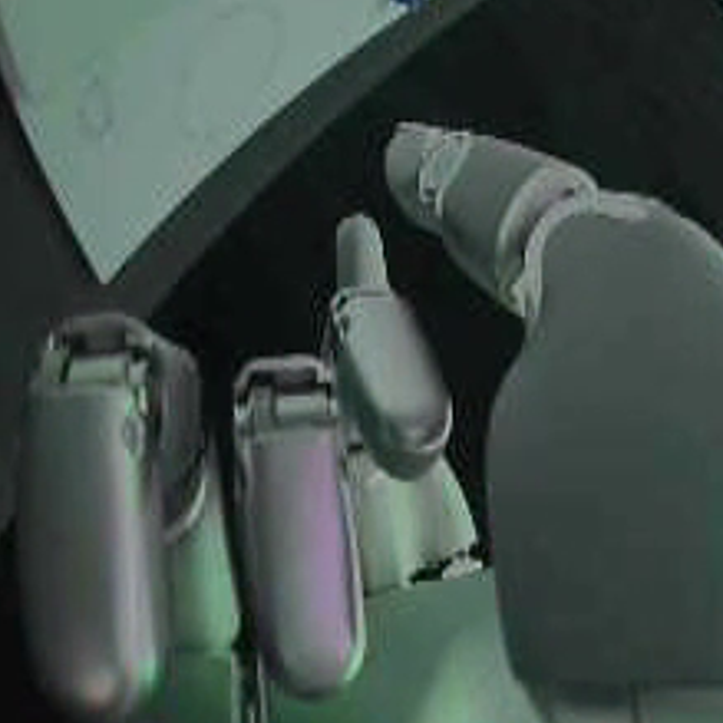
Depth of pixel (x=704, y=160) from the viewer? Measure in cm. Approximately 111.1 cm
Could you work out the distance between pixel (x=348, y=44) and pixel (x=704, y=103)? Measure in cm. Approximately 169.8 cm
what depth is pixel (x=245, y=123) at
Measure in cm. Approximately 23.8 cm
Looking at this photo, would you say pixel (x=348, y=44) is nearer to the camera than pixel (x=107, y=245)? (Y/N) N
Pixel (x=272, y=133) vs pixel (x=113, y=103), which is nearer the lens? Pixel (x=113, y=103)
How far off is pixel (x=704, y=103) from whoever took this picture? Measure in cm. Approximately 121.6 cm
